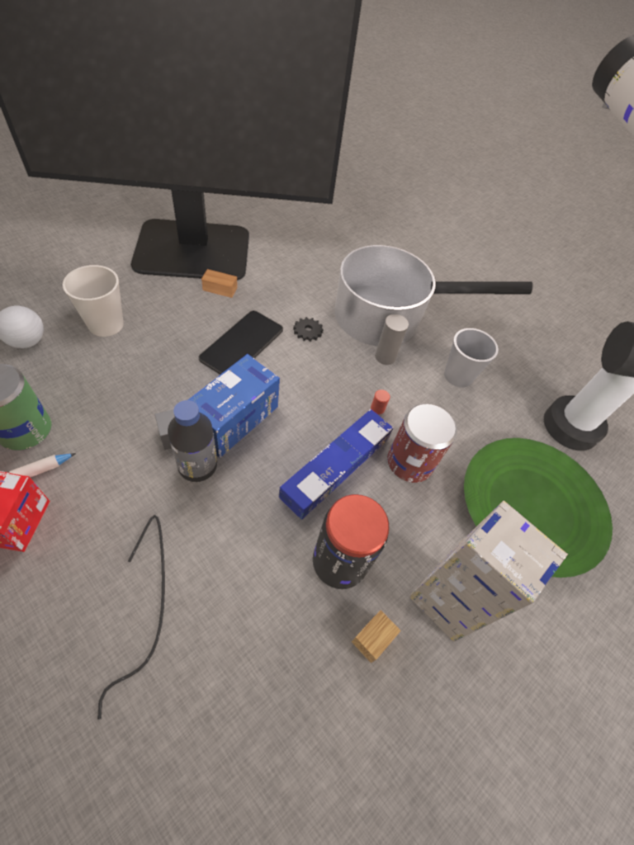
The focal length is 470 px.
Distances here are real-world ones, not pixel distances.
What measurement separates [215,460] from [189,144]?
53.2 centimetres

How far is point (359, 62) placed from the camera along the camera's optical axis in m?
1.594

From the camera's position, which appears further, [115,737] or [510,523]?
[115,737]

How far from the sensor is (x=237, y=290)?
91.4 cm

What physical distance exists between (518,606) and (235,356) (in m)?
0.568

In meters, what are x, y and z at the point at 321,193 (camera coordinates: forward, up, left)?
(0.864, 0.417, -0.008)

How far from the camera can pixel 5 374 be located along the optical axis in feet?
2.032

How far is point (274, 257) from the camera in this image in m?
0.982

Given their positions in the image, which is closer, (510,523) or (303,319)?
(510,523)

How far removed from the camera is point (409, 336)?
87.9 cm

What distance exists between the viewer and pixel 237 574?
2.026 ft

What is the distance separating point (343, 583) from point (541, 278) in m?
0.825

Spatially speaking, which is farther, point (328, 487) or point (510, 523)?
point (328, 487)

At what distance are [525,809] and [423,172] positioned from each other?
1.297 m

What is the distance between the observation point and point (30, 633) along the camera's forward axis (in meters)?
0.555

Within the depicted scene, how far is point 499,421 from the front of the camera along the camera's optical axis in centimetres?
80.6

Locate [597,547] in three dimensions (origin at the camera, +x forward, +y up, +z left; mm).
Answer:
(675, -178, -399)
